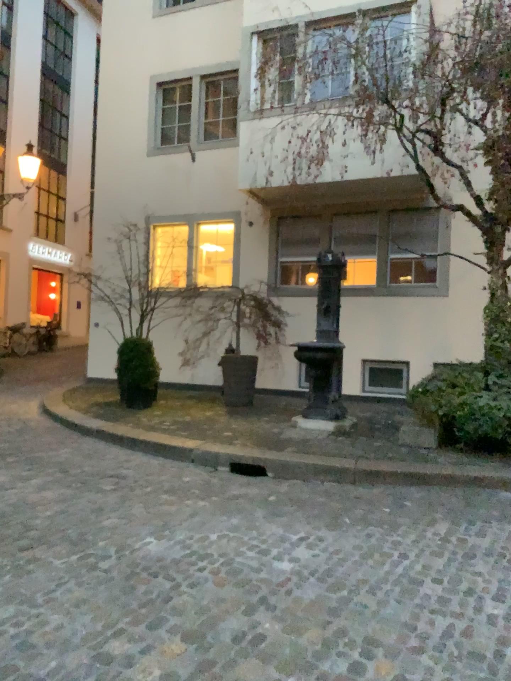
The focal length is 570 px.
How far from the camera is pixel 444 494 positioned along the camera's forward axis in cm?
463

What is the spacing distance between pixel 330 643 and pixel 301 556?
0.89 meters

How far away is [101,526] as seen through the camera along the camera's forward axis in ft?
11.8

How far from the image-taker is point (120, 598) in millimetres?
2678

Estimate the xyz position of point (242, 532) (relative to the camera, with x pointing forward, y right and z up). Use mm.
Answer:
(3594, -77, -1256)

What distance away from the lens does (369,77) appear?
15.1 feet

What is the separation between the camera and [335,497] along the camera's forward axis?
4.49m

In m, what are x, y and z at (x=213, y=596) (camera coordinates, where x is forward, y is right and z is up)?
(2.74, -0.20, -1.26)

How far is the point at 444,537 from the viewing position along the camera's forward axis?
3.61m

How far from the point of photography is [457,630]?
98.0 inches

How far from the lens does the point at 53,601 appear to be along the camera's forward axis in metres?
2.63

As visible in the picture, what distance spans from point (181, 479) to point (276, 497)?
90 centimetres

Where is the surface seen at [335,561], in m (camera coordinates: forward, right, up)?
(3.18, 0.45, -1.28)

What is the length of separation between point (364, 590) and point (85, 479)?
8.68 ft

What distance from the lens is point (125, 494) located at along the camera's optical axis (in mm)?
4254
